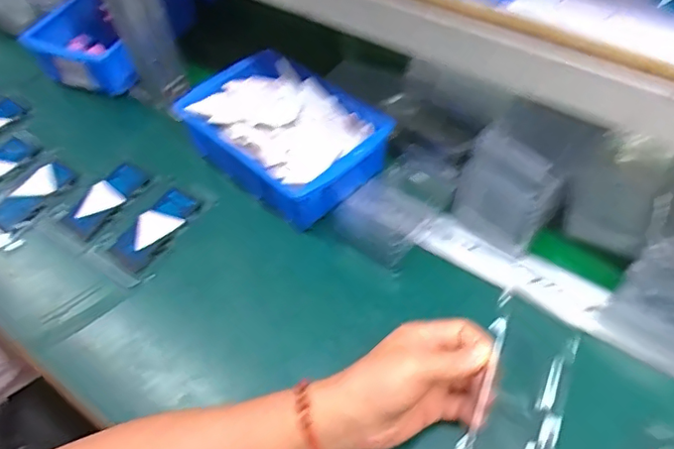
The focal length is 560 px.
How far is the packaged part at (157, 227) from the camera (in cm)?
57.4
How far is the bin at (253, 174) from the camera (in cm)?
59.6
